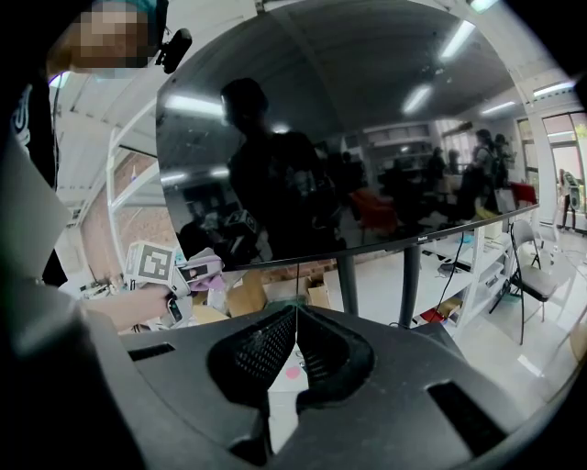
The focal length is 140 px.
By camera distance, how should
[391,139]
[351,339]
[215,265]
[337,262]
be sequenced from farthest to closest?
[337,262] > [215,265] > [391,139] > [351,339]

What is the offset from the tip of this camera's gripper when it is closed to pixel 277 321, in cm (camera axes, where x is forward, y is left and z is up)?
(-2.4, 0.6, -0.4)

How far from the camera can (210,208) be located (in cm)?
29.7

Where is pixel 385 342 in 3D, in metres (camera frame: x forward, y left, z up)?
(0.051, -0.044, -0.052)

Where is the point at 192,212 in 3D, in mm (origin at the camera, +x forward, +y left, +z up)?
(314, 277, 63)

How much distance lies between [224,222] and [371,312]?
0.73 m

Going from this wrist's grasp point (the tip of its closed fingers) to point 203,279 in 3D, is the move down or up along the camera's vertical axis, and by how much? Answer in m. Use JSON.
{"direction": "down", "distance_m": 0.041}

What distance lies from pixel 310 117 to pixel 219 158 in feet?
0.67

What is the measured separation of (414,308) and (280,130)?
0.65 metres

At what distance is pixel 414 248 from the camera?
0.33 m

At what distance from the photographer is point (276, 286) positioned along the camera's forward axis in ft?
3.38

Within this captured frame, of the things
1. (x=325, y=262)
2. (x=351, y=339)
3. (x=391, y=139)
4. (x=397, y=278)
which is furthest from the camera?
(x=325, y=262)

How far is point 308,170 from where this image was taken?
0.745 ft

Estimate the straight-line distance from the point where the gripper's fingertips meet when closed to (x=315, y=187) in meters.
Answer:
0.19

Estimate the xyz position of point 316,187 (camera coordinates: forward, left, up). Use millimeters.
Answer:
(233, -36, 85)

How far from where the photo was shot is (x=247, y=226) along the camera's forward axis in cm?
28.9

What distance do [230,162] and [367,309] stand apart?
80.3cm

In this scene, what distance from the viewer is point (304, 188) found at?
23.9 cm

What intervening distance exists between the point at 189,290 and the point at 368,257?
124.8 cm

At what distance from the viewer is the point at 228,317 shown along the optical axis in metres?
0.48

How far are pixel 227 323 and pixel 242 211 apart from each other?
247mm

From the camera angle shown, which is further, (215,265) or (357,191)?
(215,265)

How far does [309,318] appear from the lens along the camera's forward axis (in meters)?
0.09

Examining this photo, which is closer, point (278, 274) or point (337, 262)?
point (337, 262)

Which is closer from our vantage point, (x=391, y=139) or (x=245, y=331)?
(x=245, y=331)

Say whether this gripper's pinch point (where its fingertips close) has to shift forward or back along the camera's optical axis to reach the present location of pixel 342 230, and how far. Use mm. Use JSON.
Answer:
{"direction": "forward", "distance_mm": 139}

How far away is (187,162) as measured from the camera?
27.3 centimetres
